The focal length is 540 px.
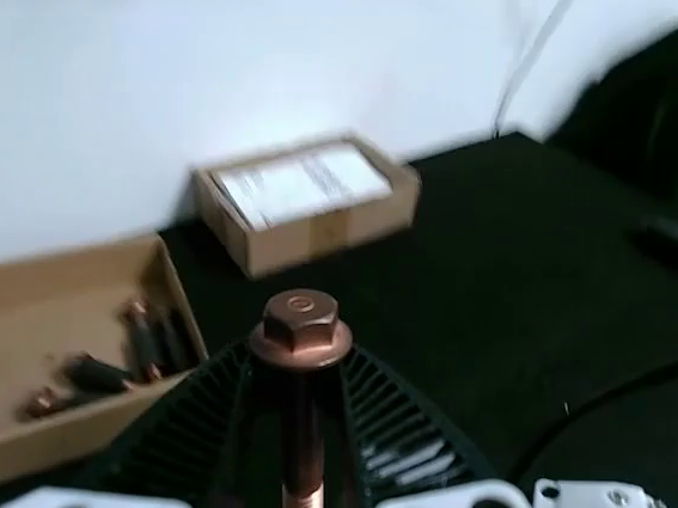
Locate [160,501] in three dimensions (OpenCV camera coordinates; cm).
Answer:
(-2.4, 3.4, 7.3)

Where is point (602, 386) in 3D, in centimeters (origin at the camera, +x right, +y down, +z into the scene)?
(19.0, 9.6, 39.0)

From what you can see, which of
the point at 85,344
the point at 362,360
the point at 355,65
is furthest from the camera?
the point at 355,65

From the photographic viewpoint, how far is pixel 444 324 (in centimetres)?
42.8

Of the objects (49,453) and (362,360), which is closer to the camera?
(362,360)

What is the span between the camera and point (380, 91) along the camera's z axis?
0.575 meters

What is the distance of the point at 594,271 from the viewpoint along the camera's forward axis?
0.498m

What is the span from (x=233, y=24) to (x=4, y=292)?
0.275m

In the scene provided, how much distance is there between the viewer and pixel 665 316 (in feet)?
1.497

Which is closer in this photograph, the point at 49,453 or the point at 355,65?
the point at 49,453

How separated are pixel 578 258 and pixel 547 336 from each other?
0.398 feet

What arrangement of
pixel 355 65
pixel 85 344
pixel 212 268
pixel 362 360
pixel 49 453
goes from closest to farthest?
1. pixel 362 360
2. pixel 49 453
3. pixel 85 344
4. pixel 212 268
5. pixel 355 65

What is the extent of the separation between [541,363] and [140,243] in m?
0.320

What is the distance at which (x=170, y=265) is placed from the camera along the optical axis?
40.3cm

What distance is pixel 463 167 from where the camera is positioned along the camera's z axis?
63.7cm

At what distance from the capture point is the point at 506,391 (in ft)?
1.245

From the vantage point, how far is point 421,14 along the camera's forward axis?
551 millimetres

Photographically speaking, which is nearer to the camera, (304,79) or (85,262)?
(85,262)

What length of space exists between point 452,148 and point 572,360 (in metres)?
0.341

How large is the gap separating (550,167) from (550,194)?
64 millimetres

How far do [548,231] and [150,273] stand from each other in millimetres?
380

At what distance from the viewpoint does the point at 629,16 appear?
0.747 m

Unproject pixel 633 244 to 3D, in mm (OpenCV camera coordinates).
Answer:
(292, -9, 538)
